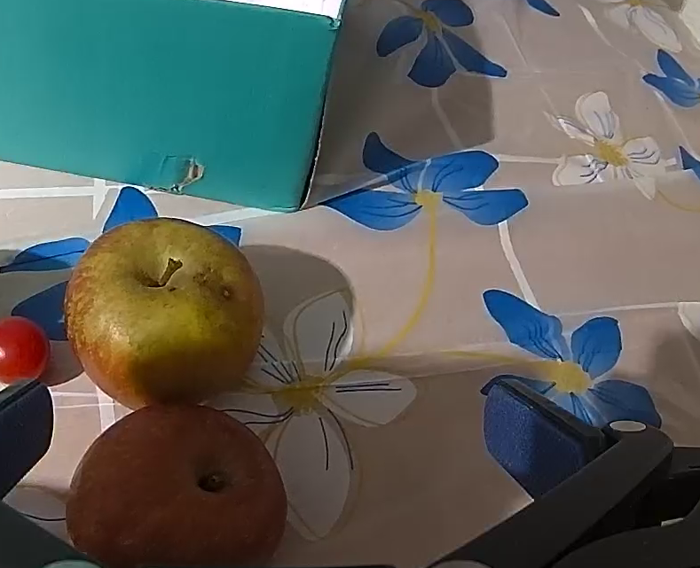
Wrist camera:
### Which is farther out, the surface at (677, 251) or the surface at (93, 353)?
The surface at (677, 251)

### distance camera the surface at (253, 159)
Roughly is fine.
283 mm

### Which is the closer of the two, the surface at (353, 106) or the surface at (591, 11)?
The surface at (353, 106)

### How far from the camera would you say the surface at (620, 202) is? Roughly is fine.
370 mm

